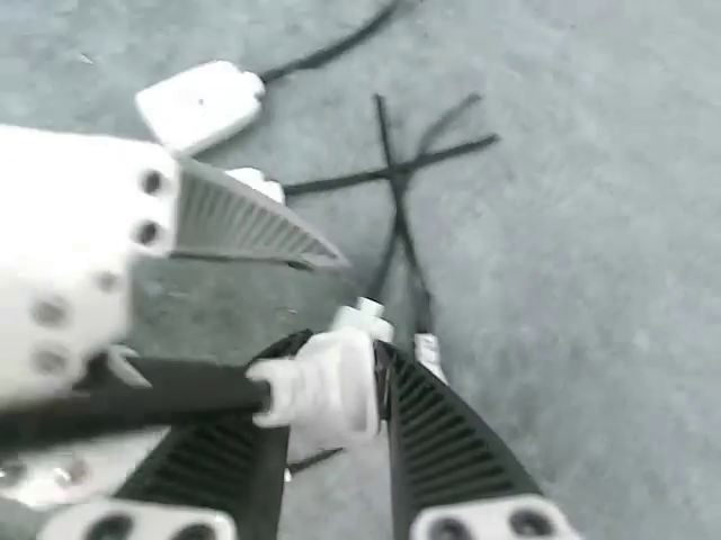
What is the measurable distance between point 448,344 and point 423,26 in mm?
184

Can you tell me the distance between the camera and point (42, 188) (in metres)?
0.08

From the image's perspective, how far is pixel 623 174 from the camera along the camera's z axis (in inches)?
12.62

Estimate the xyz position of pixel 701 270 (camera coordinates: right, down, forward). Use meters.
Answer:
(0.213, 0.000, 0.330)

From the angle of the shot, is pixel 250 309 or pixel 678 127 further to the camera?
pixel 678 127

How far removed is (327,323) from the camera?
26.9 cm

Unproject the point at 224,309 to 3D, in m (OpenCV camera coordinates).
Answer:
(-0.074, 0.020, 0.258)

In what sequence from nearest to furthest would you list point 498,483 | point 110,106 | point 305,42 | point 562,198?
point 498,483 → point 110,106 → point 305,42 → point 562,198

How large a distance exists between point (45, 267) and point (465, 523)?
0.245ft

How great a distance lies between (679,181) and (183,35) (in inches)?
12.27

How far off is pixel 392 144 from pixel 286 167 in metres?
0.06

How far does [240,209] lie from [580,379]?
251 millimetres

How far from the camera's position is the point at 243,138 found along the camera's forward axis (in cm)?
26.6

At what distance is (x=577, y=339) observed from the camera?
0.996 ft

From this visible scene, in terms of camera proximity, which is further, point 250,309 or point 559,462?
point 559,462

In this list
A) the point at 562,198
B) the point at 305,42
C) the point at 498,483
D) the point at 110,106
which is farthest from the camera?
the point at 562,198

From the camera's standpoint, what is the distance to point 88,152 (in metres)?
0.09

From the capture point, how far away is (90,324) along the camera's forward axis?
8.5 centimetres

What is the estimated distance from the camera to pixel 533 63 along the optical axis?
311 millimetres

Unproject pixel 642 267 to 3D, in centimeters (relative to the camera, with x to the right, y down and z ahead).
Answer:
(17.0, -0.2, 31.9)

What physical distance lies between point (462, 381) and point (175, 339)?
0.15 m

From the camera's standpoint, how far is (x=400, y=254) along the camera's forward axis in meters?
0.28

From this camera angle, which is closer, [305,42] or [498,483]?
[498,483]
